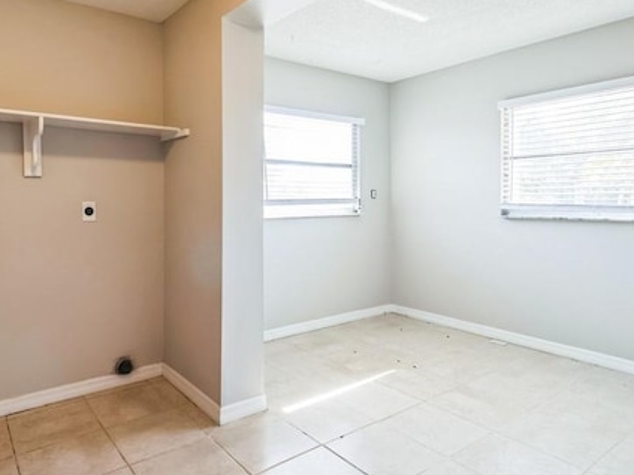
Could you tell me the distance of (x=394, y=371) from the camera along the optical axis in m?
3.33

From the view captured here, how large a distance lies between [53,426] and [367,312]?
310 centimetres

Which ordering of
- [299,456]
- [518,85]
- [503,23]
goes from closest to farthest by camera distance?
[299,456], [503,23], [518,85]

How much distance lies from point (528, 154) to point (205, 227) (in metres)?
2.83

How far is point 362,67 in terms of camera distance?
4.17 m

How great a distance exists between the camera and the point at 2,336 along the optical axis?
7.65 feet

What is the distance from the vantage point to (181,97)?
8.76 feet

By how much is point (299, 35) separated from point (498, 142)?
199 cm

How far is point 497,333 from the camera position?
416cm

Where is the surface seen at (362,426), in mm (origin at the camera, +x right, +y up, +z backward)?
(229, -1022, -2529)

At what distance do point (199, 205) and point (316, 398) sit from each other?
1.40 metres

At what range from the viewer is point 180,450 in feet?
7.10

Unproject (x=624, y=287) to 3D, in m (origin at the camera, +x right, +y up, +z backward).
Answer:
(2.14, -0.34, -3.48)

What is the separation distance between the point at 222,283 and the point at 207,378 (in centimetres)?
60

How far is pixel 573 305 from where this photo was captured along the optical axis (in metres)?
3.72

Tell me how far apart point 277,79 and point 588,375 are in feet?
10.6

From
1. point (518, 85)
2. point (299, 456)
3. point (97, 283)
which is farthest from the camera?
point (518, 85)

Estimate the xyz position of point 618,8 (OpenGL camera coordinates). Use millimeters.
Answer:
(1972, 1533, -3121)

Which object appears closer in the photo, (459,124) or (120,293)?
(120,293)

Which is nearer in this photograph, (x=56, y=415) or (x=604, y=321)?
(x=56, y=415)

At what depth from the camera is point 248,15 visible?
7.39 feet

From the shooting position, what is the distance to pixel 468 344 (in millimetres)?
3994

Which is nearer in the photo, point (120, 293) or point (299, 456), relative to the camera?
point (299, 456)
